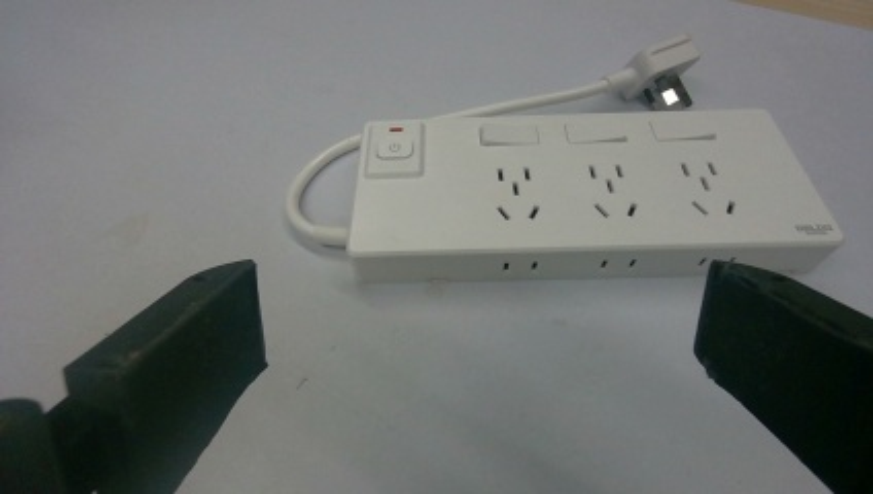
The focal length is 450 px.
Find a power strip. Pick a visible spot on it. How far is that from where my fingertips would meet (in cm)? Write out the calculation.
Where the fingertips would meet: at (471, 272), depth ~ 11.2 cm
Power strip: at (622, 194), depth ~ 20.6 cm
Ahead = object depth - fingertip depth = 20.6 - 11.2 = 9.4 cm
Right of the fingertips ~ 7.8 cm
Down from the fingertips ~ -3.0 cm
Total distance = sqrt(ahead**2 + right**2 + down**2) = sqrt(9.4**2 + 7.8**2 + (-3.0)**2) = 12.6 cm
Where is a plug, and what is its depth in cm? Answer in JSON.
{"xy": [647, 79], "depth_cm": 25.0}
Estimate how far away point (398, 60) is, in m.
0.312
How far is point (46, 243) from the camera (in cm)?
23.7
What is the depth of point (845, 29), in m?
0.307
